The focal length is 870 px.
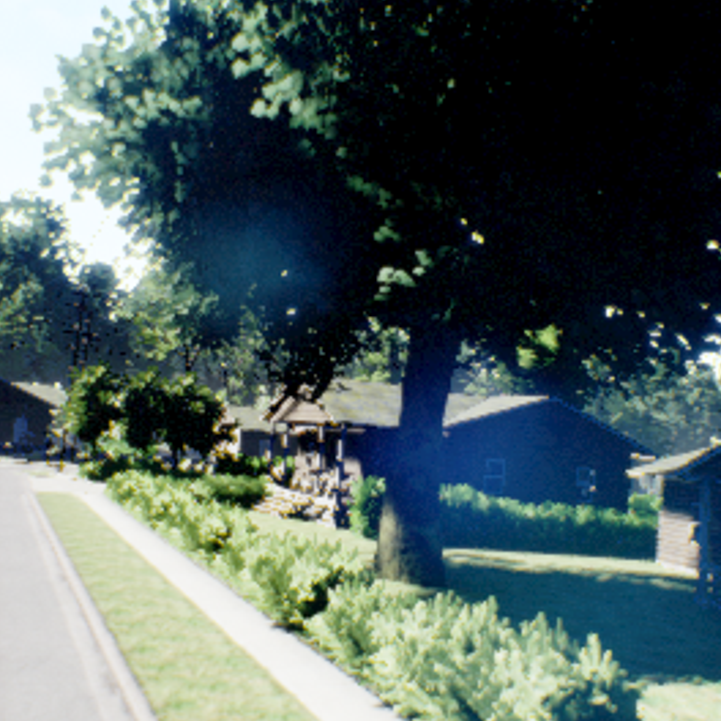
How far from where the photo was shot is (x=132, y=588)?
17.7 m

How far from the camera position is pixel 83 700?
34.7 feet

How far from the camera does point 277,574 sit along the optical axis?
16109 mm

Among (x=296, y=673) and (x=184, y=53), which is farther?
(x=184, y=53)

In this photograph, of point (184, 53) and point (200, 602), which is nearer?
point (200, 602)

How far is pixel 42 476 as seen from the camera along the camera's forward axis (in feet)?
165

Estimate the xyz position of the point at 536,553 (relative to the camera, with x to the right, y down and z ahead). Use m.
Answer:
(6.99, 7.70, 35.01)

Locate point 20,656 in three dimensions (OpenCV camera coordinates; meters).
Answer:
(-4.78, 4.16, 12.20)

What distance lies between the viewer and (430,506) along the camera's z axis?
23509 millimetres

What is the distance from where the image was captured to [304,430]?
56536 mm

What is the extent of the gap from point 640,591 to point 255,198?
54.7ft

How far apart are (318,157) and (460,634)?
1393 centimetres

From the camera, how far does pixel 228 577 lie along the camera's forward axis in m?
19.2

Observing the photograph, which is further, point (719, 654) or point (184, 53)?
point (184, 53)

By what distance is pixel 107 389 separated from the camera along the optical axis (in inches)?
2096

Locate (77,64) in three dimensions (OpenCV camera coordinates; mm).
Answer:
(-6479, -6763, 19843)

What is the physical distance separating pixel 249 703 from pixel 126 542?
15.0m

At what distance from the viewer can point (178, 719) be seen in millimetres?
9881

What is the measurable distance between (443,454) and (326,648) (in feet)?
81.3

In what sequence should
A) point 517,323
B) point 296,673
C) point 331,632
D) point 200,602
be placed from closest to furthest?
point 296,673, point 331,632, point 200,602, point 517,323

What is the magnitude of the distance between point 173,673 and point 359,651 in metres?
2.91

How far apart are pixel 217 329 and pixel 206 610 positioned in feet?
40.1

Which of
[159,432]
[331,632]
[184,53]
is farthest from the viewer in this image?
[159,432]
